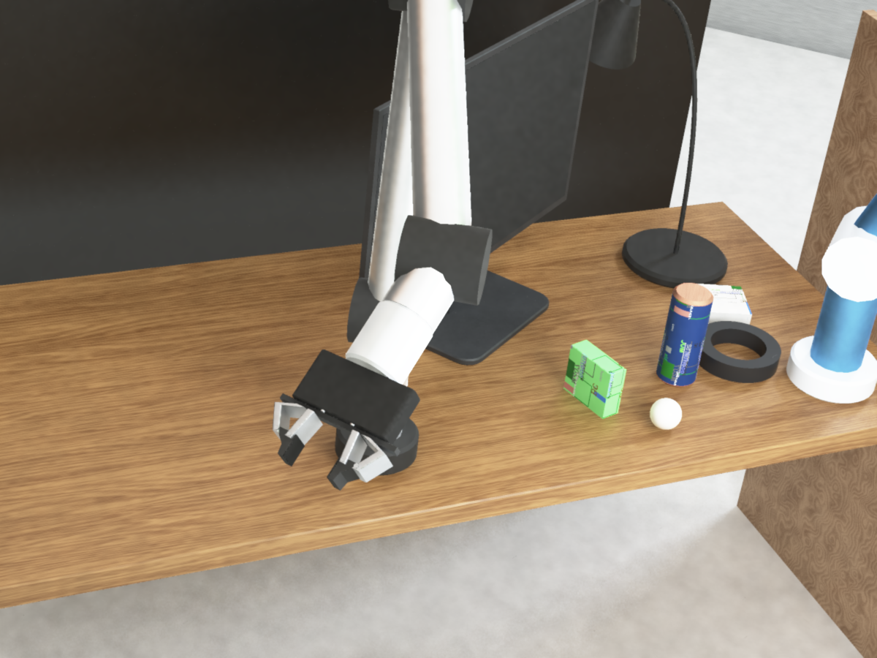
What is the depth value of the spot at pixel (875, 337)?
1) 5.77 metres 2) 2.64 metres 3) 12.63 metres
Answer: 2
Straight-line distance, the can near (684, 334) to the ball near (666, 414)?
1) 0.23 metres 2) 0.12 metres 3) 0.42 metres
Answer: 2
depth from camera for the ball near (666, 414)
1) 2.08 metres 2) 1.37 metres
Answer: 1
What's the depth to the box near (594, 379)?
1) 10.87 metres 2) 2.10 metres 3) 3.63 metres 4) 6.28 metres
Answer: 2
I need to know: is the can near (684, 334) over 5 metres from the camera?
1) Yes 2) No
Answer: 2
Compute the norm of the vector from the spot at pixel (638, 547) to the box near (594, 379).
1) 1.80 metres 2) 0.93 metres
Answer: 2
